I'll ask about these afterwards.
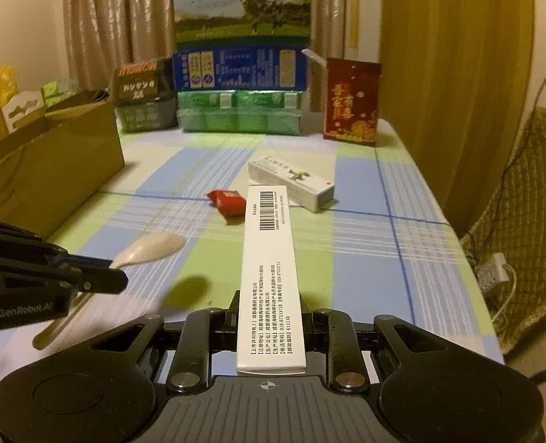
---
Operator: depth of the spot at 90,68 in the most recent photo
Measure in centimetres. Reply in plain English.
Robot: Looking through the camera, the spot at 90,68 in the most recent photo is about 144.8 cm away.
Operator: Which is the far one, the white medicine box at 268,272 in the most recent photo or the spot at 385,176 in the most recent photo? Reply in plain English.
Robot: When the white medicine box at 268,272 in the most recent photo and the spot at 385,176 in the most recent photo are compared by camera distance, the farther is the spot at 385,176 in the most recent photo.
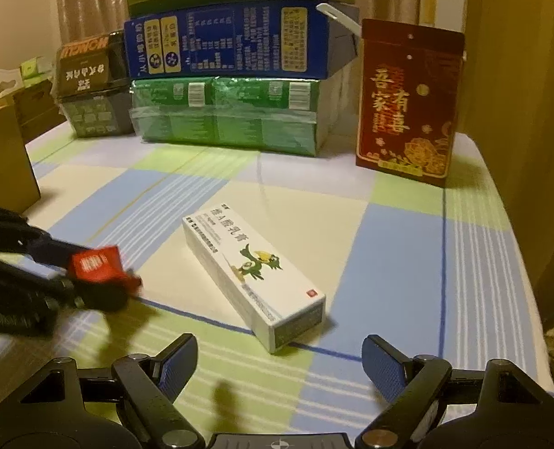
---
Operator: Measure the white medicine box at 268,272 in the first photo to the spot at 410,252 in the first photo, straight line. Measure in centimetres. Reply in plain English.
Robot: Between the white medicine box at 268,272 in the first photo and the spot at 410,252 in the first photo, the distance is 23.5 cm.
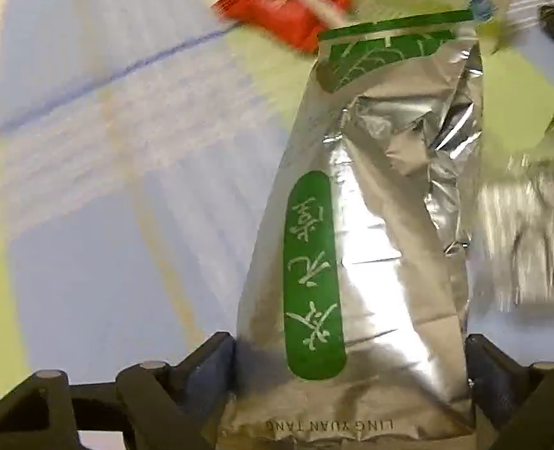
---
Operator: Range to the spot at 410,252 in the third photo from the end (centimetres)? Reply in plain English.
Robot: Judging by eye, the spot at 410,252 in the third photo from the end is 28.6 cm from the camera.
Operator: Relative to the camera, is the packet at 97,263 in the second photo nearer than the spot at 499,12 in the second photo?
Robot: yes
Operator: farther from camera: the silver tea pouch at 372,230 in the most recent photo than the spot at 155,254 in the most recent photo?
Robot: no
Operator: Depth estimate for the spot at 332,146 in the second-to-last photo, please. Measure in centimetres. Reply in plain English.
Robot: The distance between the lens and the spot at 332,146 in the second-to-last photo is 42.5 cm.
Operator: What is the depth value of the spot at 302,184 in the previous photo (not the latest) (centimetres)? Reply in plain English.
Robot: The range from the camera to the spot at 302,184 in the previous photo (not the latest) is 34.5 cm.
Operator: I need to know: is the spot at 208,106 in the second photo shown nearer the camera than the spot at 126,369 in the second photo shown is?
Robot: no
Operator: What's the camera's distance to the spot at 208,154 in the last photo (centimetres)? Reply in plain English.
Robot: Along the camera's viewing axis, the spot at 208,154 in the last photo is 21.6 cm out.
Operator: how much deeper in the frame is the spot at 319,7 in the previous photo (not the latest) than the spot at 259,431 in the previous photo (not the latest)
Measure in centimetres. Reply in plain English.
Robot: Along the optical axis, the spot at 319,7 in the previous photo (not the latest) is offset behind the spot at 259,431 in the previous photo (not the latest) by 13.7 cm.
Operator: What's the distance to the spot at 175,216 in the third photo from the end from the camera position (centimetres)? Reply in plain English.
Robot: The camera sees the spot at 175,216 in the third photo from the end at a depth of 34.1 cm.
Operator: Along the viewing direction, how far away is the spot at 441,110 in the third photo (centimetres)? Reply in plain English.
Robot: In camera coordinates, the spot at 441,110 in the third photo has a depth of 13.9 cm.
